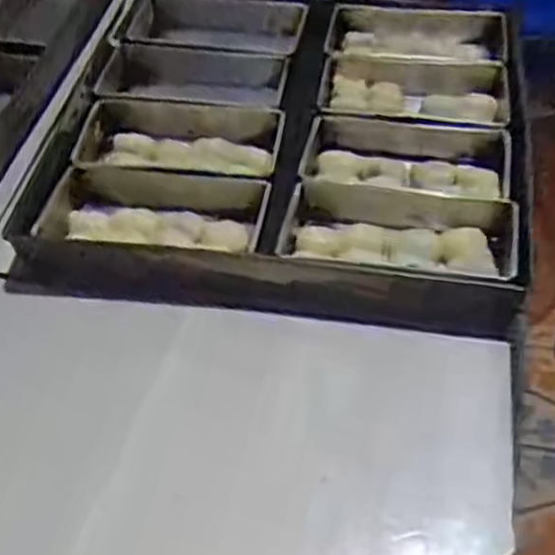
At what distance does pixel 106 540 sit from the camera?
0.687m

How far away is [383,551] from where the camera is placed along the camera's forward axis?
0.523 metres

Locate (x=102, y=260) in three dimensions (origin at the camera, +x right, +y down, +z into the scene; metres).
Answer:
(-0.158, -0.015, 0.648)

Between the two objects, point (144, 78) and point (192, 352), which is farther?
point (144, 78)

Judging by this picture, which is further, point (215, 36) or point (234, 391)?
point (215, 36)

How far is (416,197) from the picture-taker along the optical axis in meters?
0.671

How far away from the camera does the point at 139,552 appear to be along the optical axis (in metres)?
0.686

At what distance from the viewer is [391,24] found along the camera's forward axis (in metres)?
0.874

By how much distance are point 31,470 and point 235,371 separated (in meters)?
0.229

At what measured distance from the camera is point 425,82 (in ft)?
2.605

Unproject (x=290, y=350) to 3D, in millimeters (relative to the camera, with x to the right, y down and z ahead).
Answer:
(11, 63, 616)

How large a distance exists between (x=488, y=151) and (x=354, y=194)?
15.3 cm

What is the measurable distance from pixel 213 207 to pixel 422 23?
1.278ft

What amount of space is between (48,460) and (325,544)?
0.293m

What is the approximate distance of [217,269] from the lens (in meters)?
0.627

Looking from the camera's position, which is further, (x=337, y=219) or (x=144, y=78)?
(x=144, y=78)

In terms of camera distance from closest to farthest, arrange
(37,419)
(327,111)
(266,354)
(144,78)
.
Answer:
(266,354) < (37,419) < (327,111) < (144,78)

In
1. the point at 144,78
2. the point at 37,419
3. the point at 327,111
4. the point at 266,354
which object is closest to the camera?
the point at 266,354

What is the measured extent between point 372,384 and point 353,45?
438 mm

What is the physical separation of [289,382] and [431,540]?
0.173 metres

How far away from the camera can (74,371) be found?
0.664 metres

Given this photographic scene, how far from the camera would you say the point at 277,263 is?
0.617 m

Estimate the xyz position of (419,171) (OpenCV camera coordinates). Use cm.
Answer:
(14.5, -10.9, 73.4)
